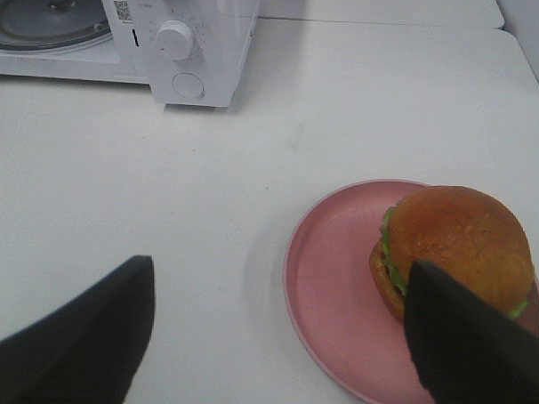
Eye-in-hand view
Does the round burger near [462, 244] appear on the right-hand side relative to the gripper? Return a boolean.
True

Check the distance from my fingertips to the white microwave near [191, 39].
Close to 38.8 centimetres.

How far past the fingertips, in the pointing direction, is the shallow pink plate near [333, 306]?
19.8 centimetres or so.

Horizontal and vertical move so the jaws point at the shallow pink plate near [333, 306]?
4.4 centimetres right and 15.7 centimetres down.

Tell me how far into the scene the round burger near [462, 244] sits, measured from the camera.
I'd say 29.3 centimetres.

